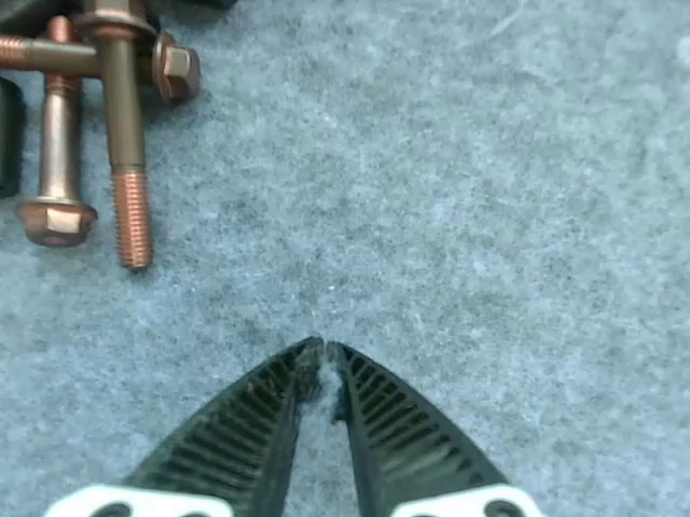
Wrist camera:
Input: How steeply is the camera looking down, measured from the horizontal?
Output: roughly 80°
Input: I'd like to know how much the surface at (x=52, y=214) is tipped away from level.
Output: roughly 27°
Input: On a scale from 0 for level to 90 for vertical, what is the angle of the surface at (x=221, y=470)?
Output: roughly 61°
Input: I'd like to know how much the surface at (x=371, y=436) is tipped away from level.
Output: roughly 66°
